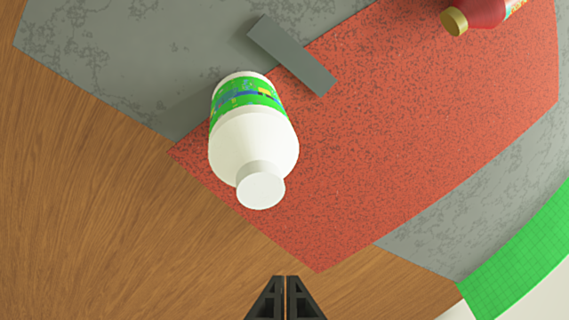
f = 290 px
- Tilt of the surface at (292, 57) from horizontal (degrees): 0°
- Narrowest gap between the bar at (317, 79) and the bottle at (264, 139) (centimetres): 2.1 centimeters
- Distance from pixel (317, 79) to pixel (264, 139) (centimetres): 12.5 centimeters
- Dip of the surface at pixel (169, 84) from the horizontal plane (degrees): 0°
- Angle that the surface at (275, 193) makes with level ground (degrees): 0°
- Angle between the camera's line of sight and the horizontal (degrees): 54°
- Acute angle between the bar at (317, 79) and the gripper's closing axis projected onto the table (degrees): 44°
